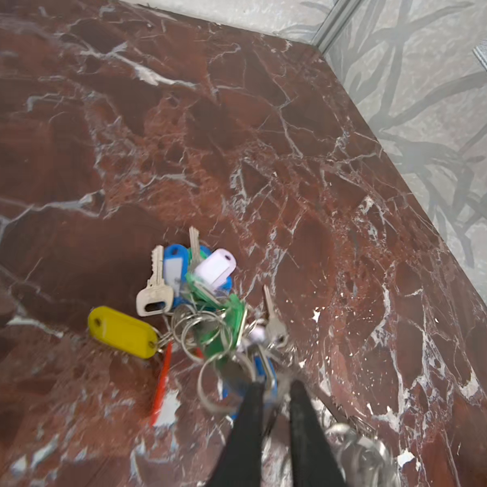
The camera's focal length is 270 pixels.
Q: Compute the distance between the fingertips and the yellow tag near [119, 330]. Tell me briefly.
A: approx 0.124 m
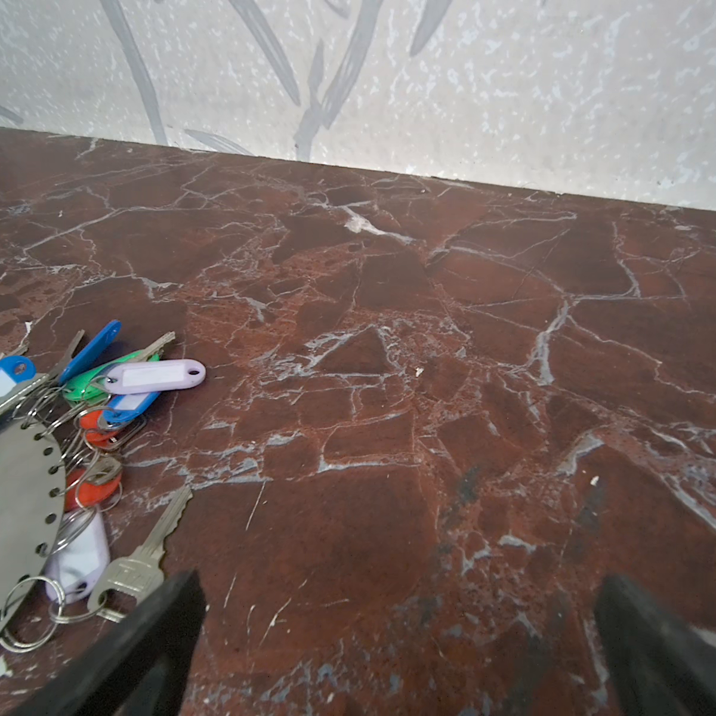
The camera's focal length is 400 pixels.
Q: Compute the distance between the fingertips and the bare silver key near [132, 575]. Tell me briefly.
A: approx 0.131 m
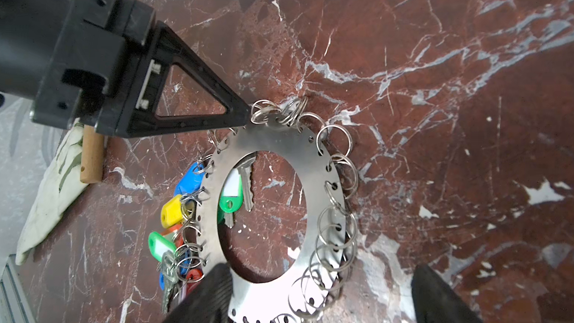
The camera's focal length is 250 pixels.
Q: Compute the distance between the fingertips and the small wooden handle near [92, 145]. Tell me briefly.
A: approx 0.403 m
